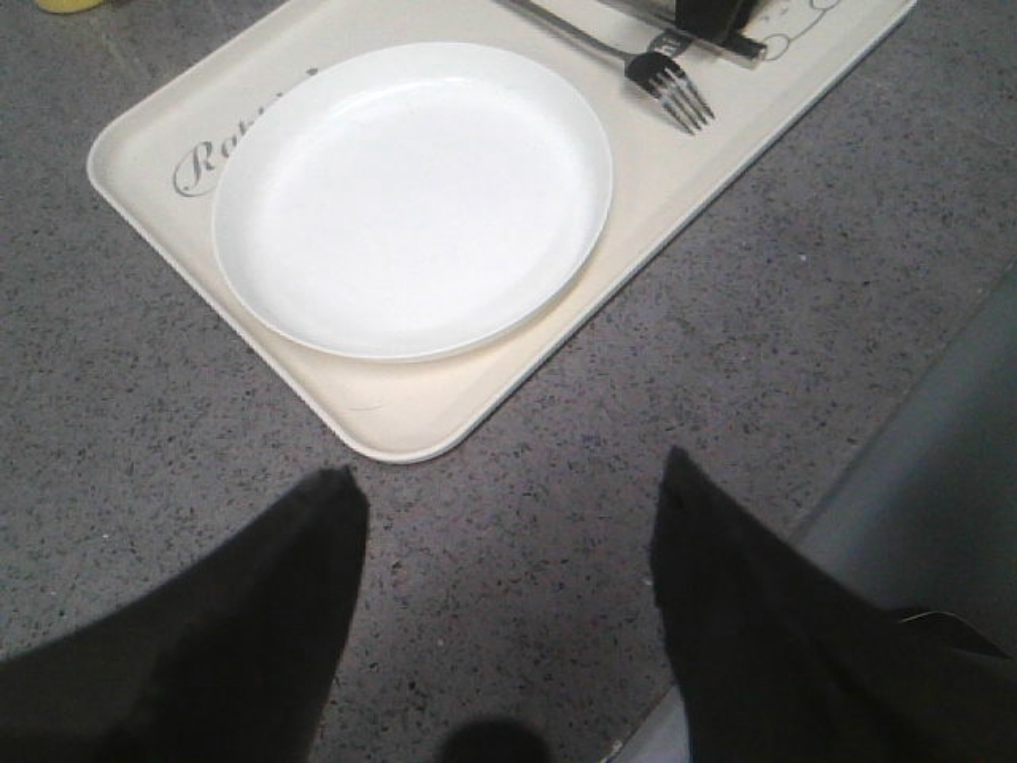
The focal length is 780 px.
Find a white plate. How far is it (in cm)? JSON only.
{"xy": [418, 194], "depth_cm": 37.3}
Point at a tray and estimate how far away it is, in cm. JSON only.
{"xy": [156, 159], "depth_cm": 40.9}
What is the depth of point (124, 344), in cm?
35.6
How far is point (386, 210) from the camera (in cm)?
37.1
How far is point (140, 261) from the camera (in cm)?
37.9
